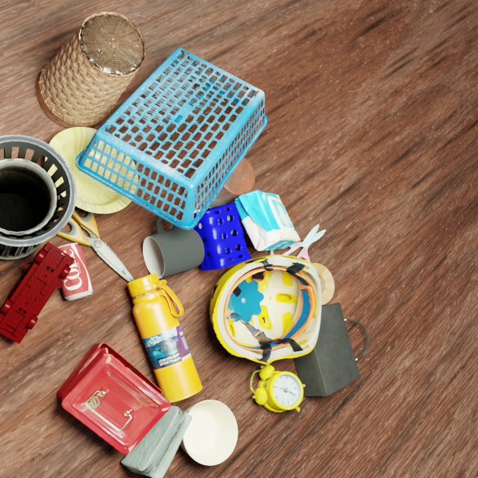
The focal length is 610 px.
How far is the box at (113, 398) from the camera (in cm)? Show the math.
Opposite edges: (76, 366), (150, 430)
Physical size across the line of sight ≈ 17.1 cm
Apparent size = sqrt((150 - 76)^2 + (430 - 366)^2) = 98 px
Distance = focal length * physical size / apparent size = 610 * 17.1 / 98 = 106.4 cm
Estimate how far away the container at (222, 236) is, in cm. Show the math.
Opposite edges: (210, 207), (226, 267)
Physical size across the line of sight ≈ 12.1 cm
Apparent size = sqrt((226 - 210)^2 + (267 - 207)^2) = 62 px
Distance = focal length * physical size / apparent size = 610 * 12.1 / 62 = 119.0 cm
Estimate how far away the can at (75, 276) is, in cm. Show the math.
Opposite edges: (67, 243), (79, 298)
Physical size across the line of sight ≈ 10.1 cm
Apparent size = sqrt((79 - 67)^2 + (298 - 243)^2) = 56 px
Distance = focal length * physical size / apparent size = 610 * 10.1 / 56 = 110.0 cm
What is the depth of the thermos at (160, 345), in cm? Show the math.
Opposite edges: (147, 275), (185, 398)
Physical size across the line of sight ≈ 24.2 cm
Apparent size = sqrt((185 - 147)^2 + (398 - 275)^2) = 129 px
Distance = focal length * physical size / apparent size = 610 * 24.2 / 129 = 114.4 cm
